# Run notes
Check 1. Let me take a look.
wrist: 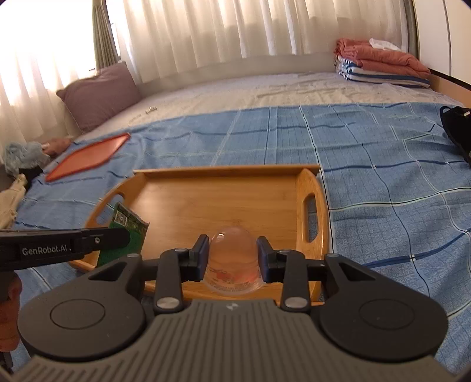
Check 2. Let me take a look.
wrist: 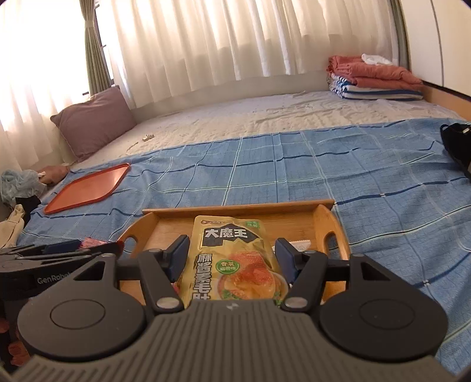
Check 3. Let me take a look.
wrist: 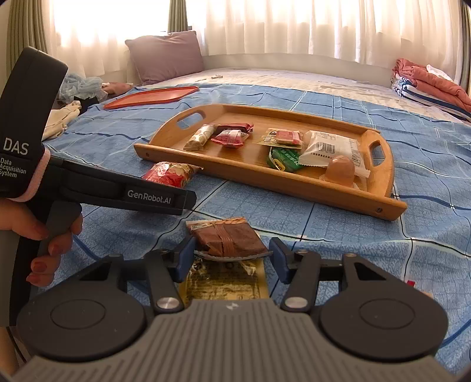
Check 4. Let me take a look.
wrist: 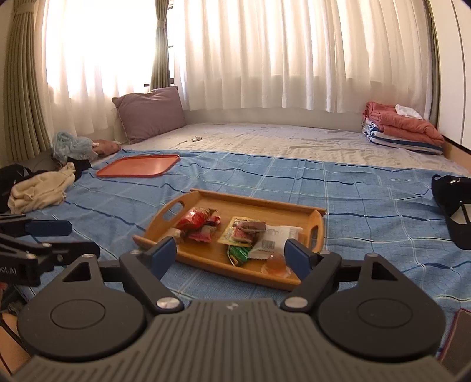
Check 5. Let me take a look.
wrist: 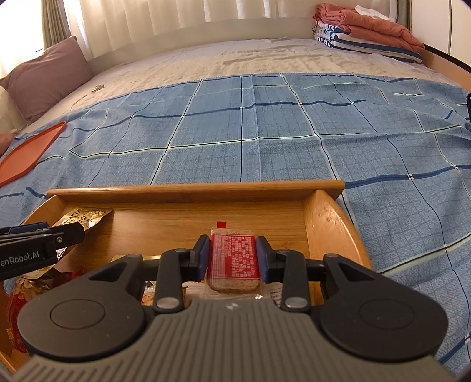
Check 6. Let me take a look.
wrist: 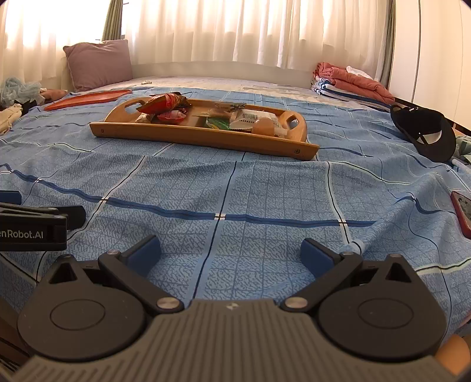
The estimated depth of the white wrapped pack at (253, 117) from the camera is 13.7 inches.
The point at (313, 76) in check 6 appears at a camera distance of 60.6 inches.
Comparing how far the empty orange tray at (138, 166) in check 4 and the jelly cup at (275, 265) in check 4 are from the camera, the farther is the empty orange tray.
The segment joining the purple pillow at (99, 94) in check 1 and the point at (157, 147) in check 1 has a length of 41.8 inches.
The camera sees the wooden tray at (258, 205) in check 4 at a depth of 22.1 inches.
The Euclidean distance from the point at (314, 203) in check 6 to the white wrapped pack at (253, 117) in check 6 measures 8.0 inches.
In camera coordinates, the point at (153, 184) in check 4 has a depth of 28.9 inches.
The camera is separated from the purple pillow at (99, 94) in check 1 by 47.2 inches.
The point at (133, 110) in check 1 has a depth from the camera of 50.7 inches.
